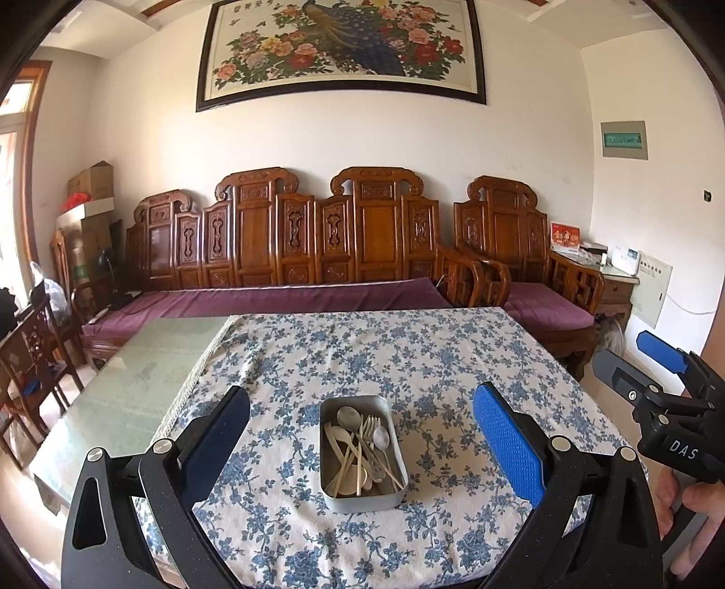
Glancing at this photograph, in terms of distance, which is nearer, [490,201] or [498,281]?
[498,281]

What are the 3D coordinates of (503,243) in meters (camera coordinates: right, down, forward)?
(0.875, -0.399, 1.540)

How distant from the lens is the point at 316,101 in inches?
50.09

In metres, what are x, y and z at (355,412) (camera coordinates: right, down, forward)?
(-0.012, 0.191, 0.490)

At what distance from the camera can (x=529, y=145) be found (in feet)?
4.521

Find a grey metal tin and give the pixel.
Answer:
[363, 496]

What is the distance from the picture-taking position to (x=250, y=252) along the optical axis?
59.08 inches

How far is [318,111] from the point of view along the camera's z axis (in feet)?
4.265

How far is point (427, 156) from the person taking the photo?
1.433 meters

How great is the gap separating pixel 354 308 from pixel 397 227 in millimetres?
575

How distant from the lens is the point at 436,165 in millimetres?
1453

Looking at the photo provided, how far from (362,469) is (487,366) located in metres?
0.434

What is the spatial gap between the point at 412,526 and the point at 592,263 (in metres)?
1.879

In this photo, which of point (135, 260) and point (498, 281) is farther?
point (135, 260)

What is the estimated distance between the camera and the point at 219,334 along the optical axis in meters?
0.792

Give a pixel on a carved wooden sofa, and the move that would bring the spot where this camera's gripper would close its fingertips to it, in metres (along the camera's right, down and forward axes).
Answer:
(290,254), offset (-0.400, -0.338, 1.381)

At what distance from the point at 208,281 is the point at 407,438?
151.9 cm

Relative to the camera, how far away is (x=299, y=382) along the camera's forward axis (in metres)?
0.611

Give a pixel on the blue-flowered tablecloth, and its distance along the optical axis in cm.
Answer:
(408,354), 71.4 cm

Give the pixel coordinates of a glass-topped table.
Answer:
[136, 372]

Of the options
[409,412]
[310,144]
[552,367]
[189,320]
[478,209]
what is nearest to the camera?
[409,412]
